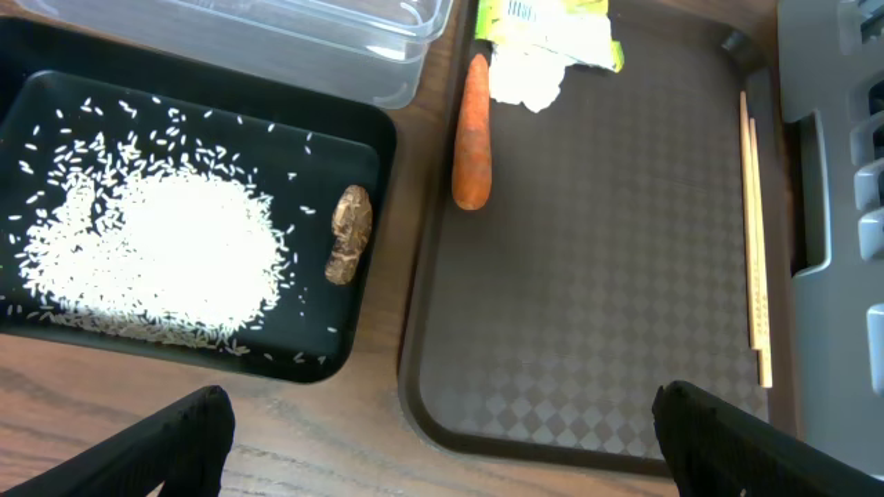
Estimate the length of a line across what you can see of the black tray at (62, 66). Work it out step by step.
True span: about 20.1 cm
Edge pixels: (143, 354), (201, 63)
Span in the image = sqrt((201 - 143)^2 + (354 - 63)^2) = 297 px
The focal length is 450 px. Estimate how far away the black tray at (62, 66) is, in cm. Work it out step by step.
Distance from the camera = focal length * true span / span in the image = 450 * 20.1 / 297 = 30.5 cm
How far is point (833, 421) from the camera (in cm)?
31.7
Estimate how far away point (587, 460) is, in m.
0.308
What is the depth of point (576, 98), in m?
0.387
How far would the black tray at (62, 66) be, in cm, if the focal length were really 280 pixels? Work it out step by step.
Distance from the camera = focal length * true span / span in the image = 280 * 20.1 / 297 = 18.9 cm
